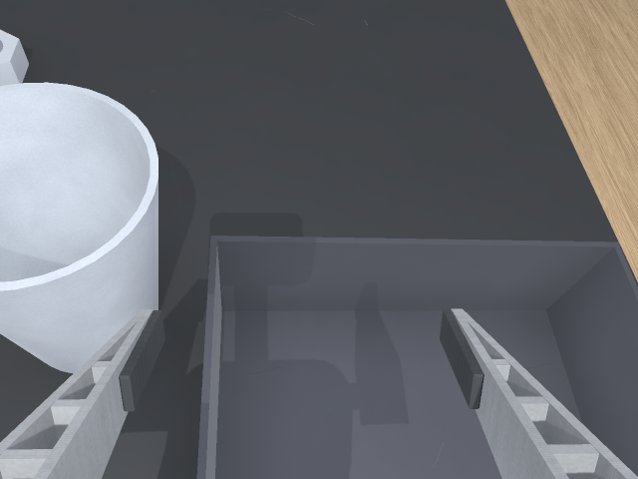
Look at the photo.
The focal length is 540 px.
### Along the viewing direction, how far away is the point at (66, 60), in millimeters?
about 370 mm

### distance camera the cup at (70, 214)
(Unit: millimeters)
about 255 mm

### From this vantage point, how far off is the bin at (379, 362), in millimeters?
about 274 mm

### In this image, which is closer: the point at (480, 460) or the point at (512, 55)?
the point at (480, 460)

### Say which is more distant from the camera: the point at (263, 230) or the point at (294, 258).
the point at (263, 230)

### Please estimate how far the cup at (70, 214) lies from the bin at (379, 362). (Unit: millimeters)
about 168 mm

